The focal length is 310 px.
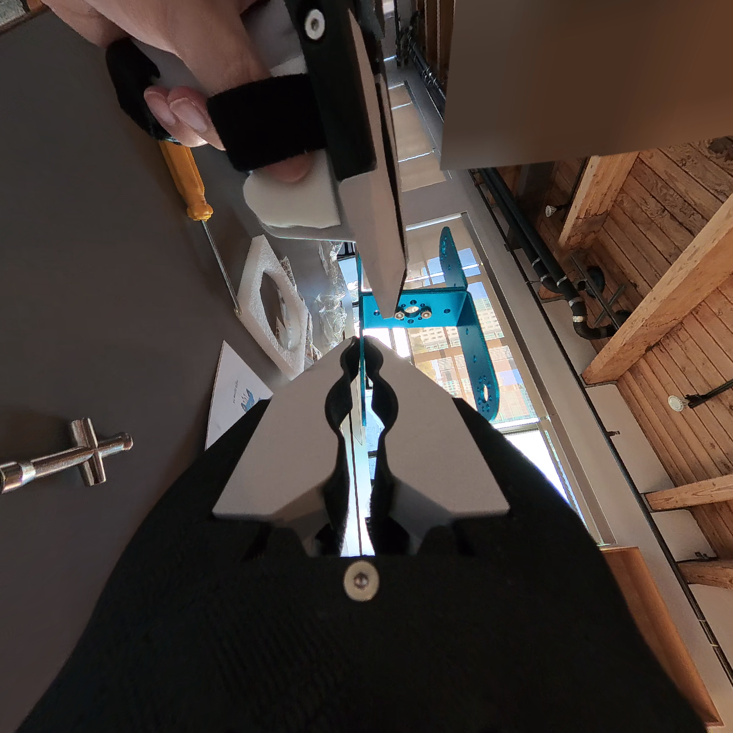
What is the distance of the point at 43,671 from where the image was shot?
0.100 m

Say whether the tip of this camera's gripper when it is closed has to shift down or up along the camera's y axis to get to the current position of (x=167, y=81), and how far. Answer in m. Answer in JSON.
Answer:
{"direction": "up", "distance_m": 0.098}

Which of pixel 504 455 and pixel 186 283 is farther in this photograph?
pixel 186 283

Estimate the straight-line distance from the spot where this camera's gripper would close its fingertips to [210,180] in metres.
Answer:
0.233

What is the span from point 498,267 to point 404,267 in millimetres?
4855

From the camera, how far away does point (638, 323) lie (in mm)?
2399

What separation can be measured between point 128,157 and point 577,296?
3.582 meters

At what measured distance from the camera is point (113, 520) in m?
0.131

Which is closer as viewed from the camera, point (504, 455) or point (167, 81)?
point (504, 455)

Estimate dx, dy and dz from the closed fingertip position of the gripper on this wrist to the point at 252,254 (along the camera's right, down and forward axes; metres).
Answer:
(-0.114, -0.101, 0.158)

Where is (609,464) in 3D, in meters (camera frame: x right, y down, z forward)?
(2.325, 0.932, 2.938)

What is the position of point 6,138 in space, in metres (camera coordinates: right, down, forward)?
(-0.140, -0.089, 0.120)

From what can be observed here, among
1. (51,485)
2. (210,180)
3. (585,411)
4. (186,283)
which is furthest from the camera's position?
(585,411)

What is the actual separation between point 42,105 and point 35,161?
1.22 inches

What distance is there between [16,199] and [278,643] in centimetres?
17.8

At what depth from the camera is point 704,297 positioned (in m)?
2.159

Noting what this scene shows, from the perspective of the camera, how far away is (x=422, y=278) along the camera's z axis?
491.1 cm

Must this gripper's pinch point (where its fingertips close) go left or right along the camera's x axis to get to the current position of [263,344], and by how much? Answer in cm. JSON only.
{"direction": "left", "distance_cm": 9.8}

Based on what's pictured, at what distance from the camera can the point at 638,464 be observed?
289.4cm

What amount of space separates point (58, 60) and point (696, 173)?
324.9 centimetres

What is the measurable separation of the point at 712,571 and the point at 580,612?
3528 mm

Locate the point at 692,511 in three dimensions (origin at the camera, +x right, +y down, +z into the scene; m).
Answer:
(2.790, 1.242, 2.630)

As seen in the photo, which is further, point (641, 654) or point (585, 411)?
point (585, 411)

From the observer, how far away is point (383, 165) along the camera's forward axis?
0.111m

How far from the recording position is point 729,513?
2.305 m

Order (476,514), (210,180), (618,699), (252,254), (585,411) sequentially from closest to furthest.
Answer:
(618,699) < (476,514) < (210,180) < (252,254) < (585,411)

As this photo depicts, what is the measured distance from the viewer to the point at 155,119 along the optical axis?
0.424 ft
